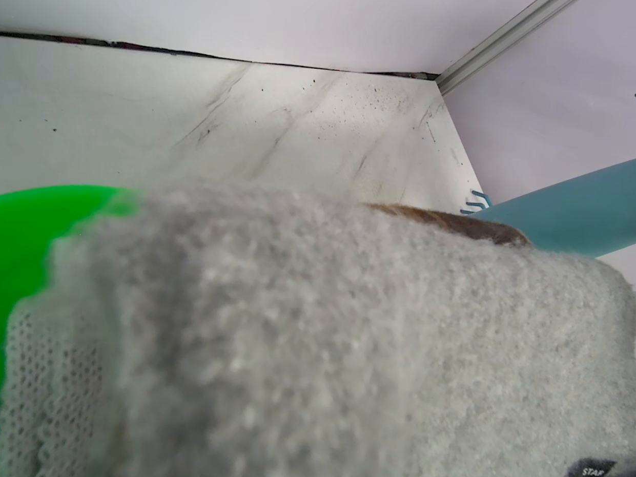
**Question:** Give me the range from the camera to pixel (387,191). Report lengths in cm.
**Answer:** 41 centimeters from the camera.

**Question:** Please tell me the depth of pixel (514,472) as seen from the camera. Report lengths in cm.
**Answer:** That's 15 centimeters.

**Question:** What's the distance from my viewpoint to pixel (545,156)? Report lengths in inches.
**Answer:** Around 23 inches.

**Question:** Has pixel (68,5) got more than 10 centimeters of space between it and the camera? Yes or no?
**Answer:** Yes

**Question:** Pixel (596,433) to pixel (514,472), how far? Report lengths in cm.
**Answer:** Estimated: 8 centimeters.

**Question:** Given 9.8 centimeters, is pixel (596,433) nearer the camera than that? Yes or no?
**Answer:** No

